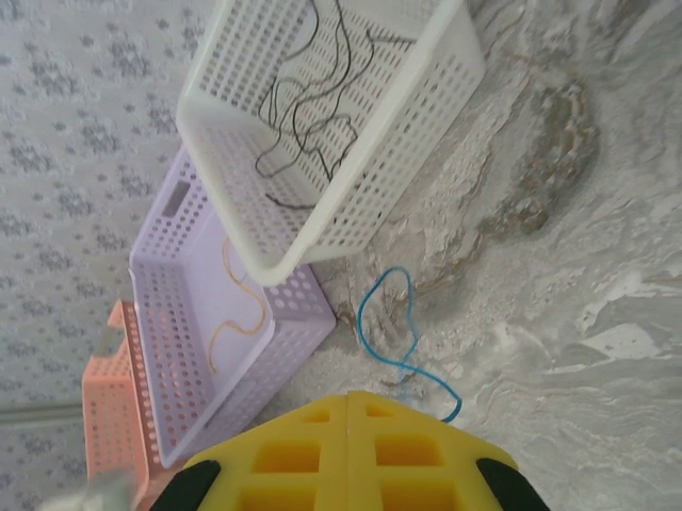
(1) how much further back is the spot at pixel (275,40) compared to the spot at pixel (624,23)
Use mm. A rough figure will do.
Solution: The depth gap between the spot at pixel (624,23) and the farther spot at pixel (275,40) is 249 millimeters.
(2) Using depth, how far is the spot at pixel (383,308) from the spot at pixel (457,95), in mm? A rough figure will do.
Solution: Measured point to point, the spot at pixel (383,308) and the spot at pixel (457,95) are 182 millimeters apart.
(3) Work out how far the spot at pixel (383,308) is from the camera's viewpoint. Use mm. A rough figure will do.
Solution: From the viewpoint of this photo, the spot at pixel (383,308) is 365 millimeters away.
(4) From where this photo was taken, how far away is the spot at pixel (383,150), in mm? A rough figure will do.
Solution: The spot at pixel (383,150) is at a depth of 290 millimeters.
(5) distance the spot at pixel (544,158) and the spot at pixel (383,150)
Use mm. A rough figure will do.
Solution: The straight-line distance between the spot at pixel (544,158) and the spot at pixel (383,150) is 110 millimeters.
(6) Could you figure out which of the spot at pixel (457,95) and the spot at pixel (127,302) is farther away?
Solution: In terms of distance to the camera, between the spot at pixel (457,95) and the spot at pixel (127,302) the larger belongs to the spot at pixel (127,302).
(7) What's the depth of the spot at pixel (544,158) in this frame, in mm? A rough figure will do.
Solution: The distance between the lens and the spot at pixel (544,158) is 282 millimeters.
